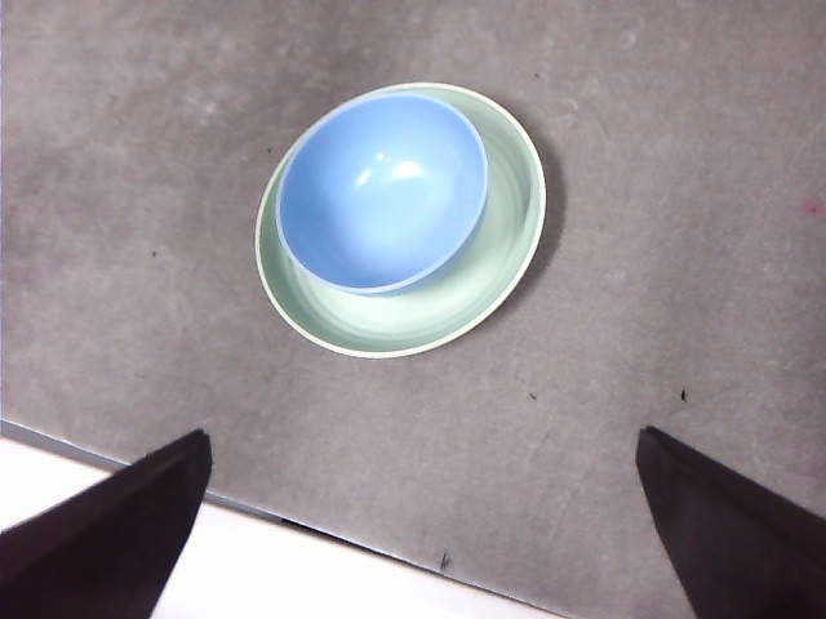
[INFO] three-part fingertip move to the bowl at pixel (x=382, y=187): 3.0 centimetres left, 0.1 centimetres up and 32.2 centimetres forward
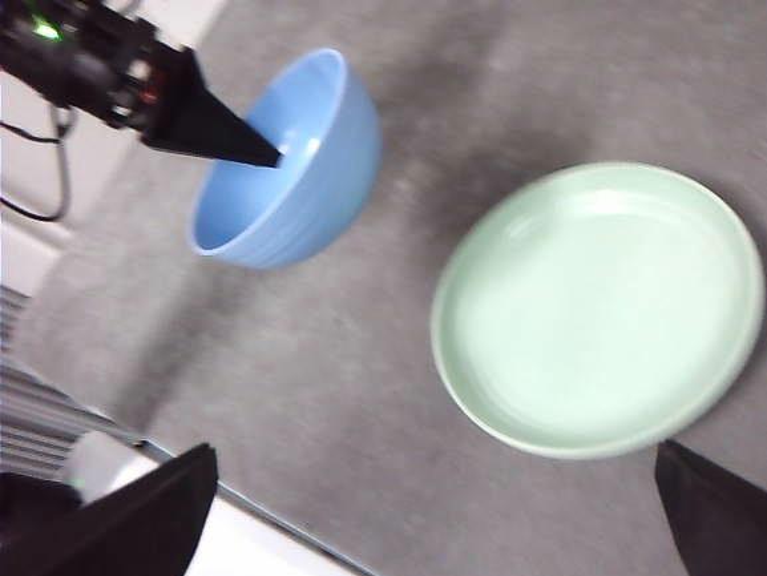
[INFO] three-part fingertip move to the bowl at pixel (x=299, y=196): 6.9 centimetres left, 2.0 centimetres up and 20.0 centimetres forward
